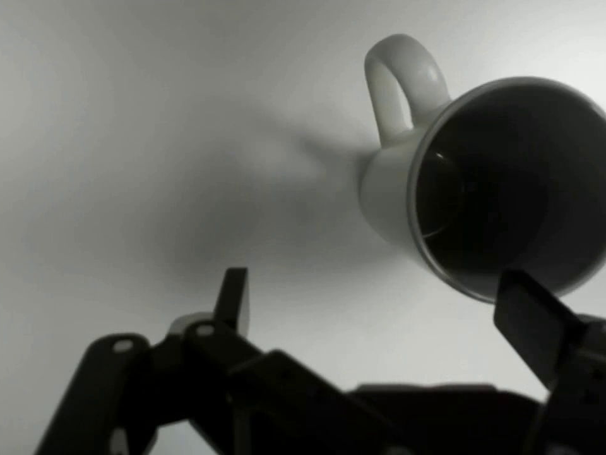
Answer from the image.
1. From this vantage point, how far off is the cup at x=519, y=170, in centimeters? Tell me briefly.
The camera sees the cup at x=519, y=170 at a depth of 23.0 cm.
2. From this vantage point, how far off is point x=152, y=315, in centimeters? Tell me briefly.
The camera sees point x=152, y=315 at a depth of 28.5 cm.
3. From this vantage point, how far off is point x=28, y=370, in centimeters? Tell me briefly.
The camera sees point x=28, y=370 at a depth of 28.2 cm.
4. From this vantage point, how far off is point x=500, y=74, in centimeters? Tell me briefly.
The camera sees point x=500, y=74 at a depth of 28.8 cm.
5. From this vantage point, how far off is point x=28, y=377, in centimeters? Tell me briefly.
The camera sees point x=28, y=377 at a depth of 28.3 cm.
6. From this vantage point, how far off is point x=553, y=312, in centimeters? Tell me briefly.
The camera sees point x=553, y=312 at a depth of 12.9 cm.
